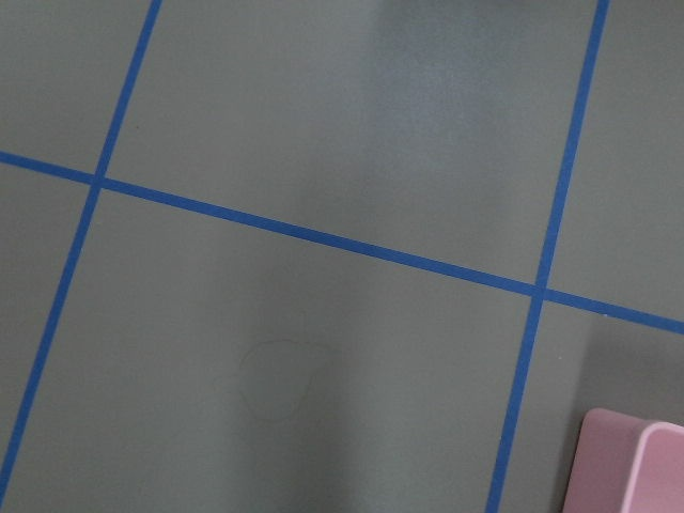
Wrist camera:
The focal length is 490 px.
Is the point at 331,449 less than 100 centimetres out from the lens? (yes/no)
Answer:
yes
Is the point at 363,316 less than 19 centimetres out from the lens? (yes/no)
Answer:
no
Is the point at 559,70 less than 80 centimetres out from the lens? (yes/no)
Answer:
yes
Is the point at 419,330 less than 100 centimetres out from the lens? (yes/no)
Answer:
yes
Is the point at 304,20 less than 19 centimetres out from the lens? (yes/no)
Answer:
no
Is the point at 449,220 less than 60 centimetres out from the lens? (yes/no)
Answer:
yes
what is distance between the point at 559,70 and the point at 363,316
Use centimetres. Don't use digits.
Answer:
twenty-eight centimetres
